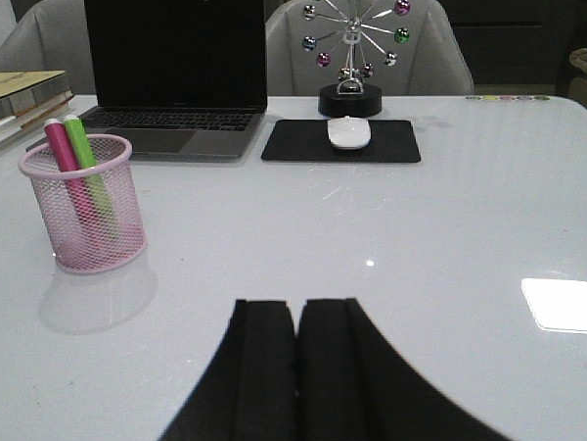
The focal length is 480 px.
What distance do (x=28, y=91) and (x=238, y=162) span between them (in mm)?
373

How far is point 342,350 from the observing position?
99 millimetres

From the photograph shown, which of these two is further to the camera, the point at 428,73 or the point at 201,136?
the point at 428,73

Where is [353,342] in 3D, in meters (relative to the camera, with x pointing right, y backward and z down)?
(0.012, -0.101, 0.025)

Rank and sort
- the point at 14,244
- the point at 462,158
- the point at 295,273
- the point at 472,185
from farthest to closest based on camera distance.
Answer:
1. the point at 462,158
2. the point at 472,185
3. the point at 14,244
4. the point at 295,273

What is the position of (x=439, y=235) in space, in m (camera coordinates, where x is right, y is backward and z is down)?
(0.139, -0.460, 0.014)

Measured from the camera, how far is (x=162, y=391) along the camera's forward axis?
12.37 inches

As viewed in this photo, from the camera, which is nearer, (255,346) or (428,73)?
(255,346)

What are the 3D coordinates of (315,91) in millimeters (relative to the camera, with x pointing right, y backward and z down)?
(47, -1029, -277)

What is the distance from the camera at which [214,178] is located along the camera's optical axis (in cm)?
58.5

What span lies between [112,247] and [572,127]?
2.090 ft

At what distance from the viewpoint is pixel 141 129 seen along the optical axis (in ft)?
2.365

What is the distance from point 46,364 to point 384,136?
1.671 ft

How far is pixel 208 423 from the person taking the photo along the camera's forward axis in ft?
0.240

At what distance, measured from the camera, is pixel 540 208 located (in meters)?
0.500

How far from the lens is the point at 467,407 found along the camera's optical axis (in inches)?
11.73

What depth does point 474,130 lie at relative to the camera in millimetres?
697

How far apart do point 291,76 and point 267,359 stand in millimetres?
988

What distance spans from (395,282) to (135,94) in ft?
2.005

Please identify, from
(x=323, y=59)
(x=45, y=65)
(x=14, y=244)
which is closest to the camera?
(x=14, y=244)

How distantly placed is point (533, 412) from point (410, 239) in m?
0.192

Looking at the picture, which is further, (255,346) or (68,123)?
(68,123)

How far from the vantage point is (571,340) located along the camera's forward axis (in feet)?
1.123
